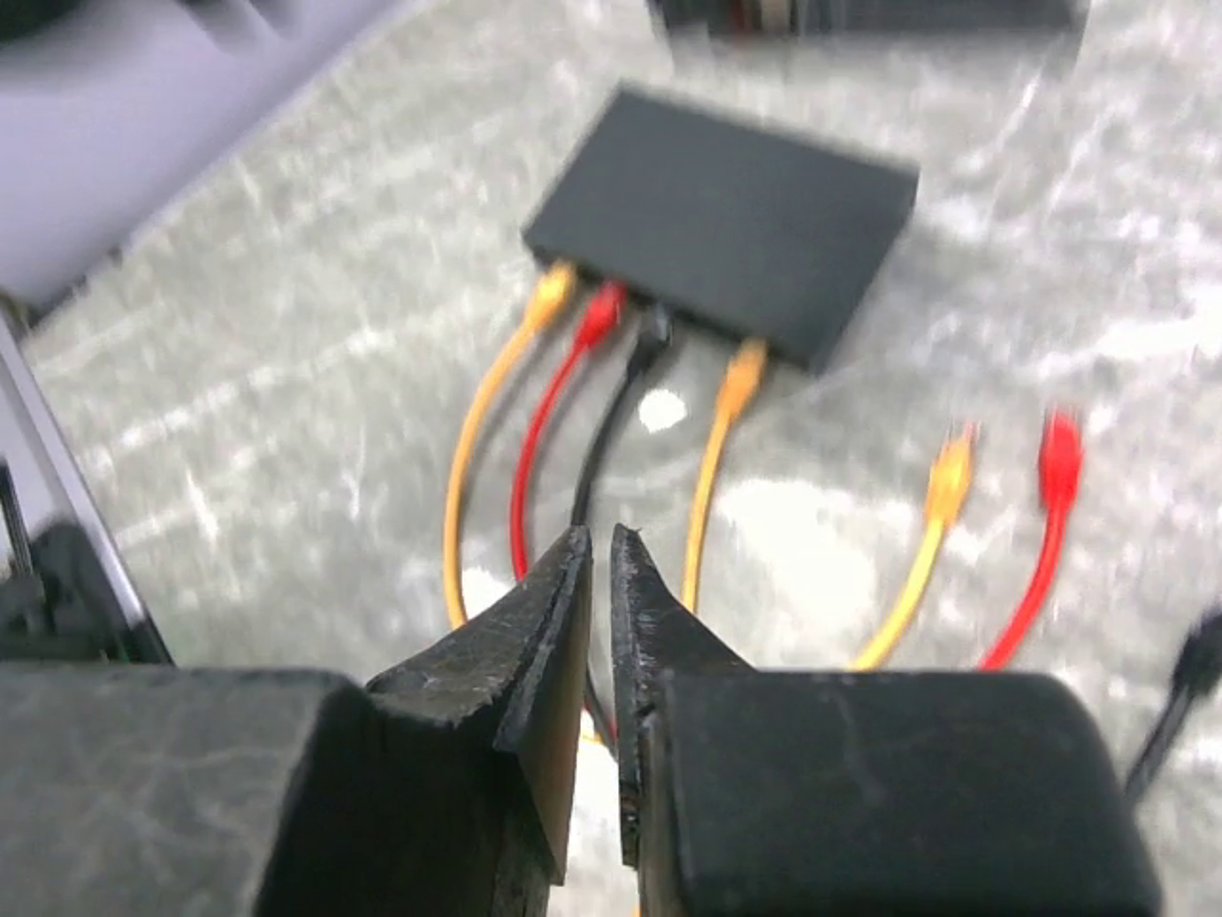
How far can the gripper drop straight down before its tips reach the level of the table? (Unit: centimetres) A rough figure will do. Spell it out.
Seventeen centimetres
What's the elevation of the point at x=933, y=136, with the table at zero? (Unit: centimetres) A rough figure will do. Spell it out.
Zero centimetres
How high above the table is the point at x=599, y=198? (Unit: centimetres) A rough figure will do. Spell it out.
Two centimetres
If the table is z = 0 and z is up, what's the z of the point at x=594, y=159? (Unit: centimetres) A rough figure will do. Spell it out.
Two centimetres
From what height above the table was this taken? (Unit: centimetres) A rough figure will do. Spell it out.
Thirty-two centimetres
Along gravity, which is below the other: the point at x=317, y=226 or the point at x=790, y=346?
The point at x=317, y=226
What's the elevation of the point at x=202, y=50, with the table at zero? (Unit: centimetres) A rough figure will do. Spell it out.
Three centimetres
